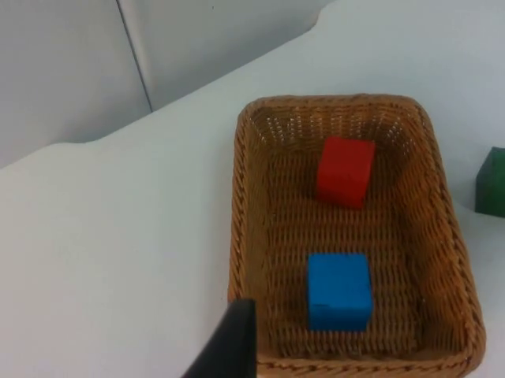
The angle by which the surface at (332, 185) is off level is 89 degrees.
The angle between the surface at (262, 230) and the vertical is 19 degrees.
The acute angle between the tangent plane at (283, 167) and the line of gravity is 85 degrees.
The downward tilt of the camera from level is 54 degrees.
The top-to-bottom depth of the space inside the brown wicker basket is 5.7 centimetres.
